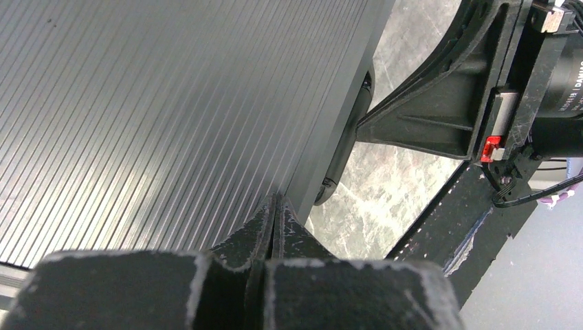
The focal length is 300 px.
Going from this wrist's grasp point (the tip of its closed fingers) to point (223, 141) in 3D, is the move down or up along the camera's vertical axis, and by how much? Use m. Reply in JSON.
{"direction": "up", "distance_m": 0.030}

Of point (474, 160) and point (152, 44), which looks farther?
point (474, 160)

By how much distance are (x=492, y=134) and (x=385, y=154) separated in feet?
0.397

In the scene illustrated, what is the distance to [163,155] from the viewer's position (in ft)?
0.442

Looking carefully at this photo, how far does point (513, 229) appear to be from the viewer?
37.6cm

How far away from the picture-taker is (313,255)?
0.252ft

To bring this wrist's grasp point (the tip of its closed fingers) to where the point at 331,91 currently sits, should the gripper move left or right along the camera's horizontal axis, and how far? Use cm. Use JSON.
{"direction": "right", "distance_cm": 2.9}

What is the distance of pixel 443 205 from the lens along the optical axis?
13.17 inches

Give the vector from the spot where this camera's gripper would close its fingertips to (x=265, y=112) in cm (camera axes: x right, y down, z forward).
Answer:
(-0.7, -4.5, 0.2)

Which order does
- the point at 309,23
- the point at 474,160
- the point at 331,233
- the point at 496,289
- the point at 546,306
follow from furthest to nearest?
the point at 546,306 > the point at 496,289 > the point at 331,233 > the point at 474,160 > the point at 309,23

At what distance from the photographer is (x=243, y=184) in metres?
0.148

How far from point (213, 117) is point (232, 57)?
3.1cm

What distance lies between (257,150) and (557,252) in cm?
49.1

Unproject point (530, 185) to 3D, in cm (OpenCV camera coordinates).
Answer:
(31.9, 2.5, 39.0)

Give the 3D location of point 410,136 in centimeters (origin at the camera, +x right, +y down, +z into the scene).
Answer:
(8.9, -2.3, 22.1)

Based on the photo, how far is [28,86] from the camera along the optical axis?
0.117 metres

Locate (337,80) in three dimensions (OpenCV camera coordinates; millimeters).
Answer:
(26, -48, 166)

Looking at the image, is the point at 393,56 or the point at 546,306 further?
the point at 546,306

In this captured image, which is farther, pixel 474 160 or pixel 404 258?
pixel 404 258

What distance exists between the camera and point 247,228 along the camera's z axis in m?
0.098

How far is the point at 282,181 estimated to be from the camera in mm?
155

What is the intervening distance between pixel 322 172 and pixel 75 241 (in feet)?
0.395

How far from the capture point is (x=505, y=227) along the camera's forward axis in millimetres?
371

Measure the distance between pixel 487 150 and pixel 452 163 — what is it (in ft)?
0.512

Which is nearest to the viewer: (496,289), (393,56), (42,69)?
(42,69)

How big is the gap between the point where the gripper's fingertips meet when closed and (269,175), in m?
0.014
